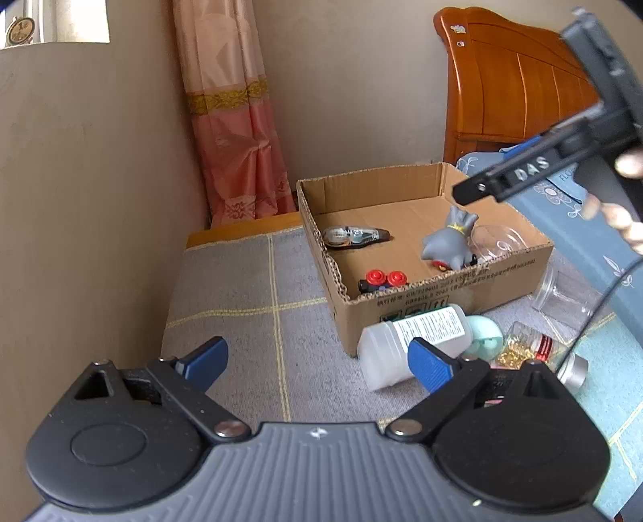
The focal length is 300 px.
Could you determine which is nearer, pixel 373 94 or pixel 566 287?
pixel 566 287

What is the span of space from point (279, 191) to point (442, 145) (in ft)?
2.510

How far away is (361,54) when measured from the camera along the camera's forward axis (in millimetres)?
884

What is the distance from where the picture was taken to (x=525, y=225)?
294mm

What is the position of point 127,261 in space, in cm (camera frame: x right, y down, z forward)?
(-26.3, -1.3, 35.5)

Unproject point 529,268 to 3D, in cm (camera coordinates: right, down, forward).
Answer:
(22.6, -0.2, 26.3)

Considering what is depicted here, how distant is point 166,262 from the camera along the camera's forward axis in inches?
19.41

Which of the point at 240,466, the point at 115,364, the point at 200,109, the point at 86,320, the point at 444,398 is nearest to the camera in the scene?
the point at 240,466

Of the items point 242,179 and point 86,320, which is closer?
point 86,320

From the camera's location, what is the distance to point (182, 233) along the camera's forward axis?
1.975ft

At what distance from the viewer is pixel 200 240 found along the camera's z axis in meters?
0.444

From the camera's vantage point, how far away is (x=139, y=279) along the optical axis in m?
0.382

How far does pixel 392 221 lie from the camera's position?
42.1cm

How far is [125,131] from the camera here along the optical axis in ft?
1.189

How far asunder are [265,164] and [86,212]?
585 mm

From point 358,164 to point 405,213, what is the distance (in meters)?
0.808

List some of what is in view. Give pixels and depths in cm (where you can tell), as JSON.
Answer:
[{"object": "clear plastic cup", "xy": [498, 241]}, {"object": "clear correction-tape dispenser", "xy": [353, 236]}, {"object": "white bottle", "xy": [387, 351], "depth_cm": 20.2}, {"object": "open cardboard box", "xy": [442, 297], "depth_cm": 24.6}, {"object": "wooden headboard", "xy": [510, 88], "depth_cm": 85.2}]

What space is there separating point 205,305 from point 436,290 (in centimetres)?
25.1
